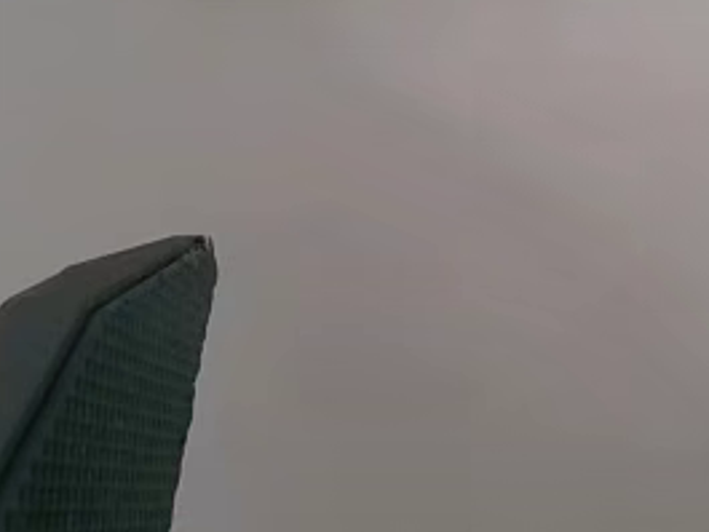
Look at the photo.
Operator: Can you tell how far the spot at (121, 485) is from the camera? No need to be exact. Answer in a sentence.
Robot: The depth is 8 cm.
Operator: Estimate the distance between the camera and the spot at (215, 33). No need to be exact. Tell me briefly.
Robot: 21 cm or so.
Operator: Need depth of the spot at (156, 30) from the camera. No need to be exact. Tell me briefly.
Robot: Roughly 21 cm.
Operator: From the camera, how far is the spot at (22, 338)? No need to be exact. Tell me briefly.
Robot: Somewhere near 8 cm.
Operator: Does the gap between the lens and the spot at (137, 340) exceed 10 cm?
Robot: no
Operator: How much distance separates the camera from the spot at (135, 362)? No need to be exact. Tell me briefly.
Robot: About 8 cm from the camera.
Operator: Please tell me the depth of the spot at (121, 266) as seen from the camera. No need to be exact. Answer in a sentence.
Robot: I'd say 9 cm.
